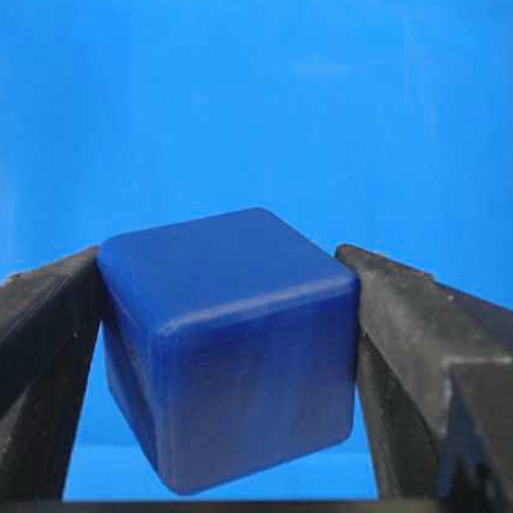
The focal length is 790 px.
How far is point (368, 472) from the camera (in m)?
0.376
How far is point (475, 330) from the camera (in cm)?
10.0
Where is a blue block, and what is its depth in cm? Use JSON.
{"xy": [227, 344], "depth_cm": 13.0}
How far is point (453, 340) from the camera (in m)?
0.097
